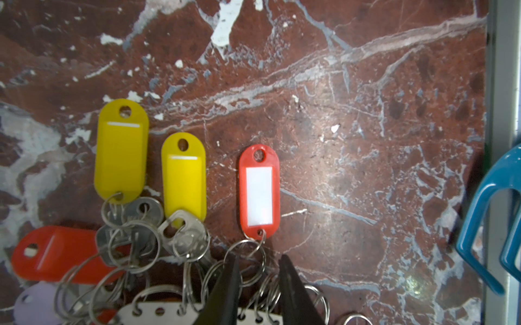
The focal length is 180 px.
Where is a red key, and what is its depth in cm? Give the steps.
Position in the image: (259, 175)
Edges: (258, 144), (260, 238)
Size in pixels = sqrt((260 - 258)**2 + (238 - 144)**2) = 94 px
Actual size ~ 4.9 cm
Depth = focal length * actual size / size in pixels = 180 * 4.9 / 94 = 9.4 cm
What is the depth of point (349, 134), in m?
0.104
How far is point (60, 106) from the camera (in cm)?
9.1
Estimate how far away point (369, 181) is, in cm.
10.7
